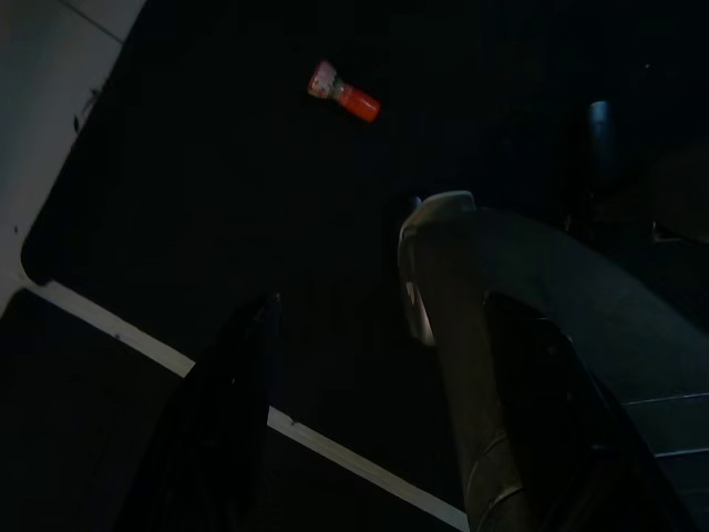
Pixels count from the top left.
Next, the distance between the point at (393, 477) and the point at (283, 174). Give it in mm. -> Roughly 367mm.
Is it the point at (608, 482) or the point at (429, 508) that's farther from the camera? -> The point at (429, 508).
what depth is the point at (396, 141) at
Give it in mm. -> Roughly 496mm.
In three-dimensional space, how far apart are the point at (396, 141) and the point at (608, 482) (mm)? -> Roughly 465mm.
Does the point at (283, 174) fall at a range of less than 1000mm from the camera? (yes/no) -> Yes.
Estimate, in the real 3D scene, the distance from the point at (456, 95) to the point at (429, 508). Give it in mm. -> Roughly 477mm.
what is distance of the point at (393, 477) to the camera
Give it in mm. -> Roughly 509mm.
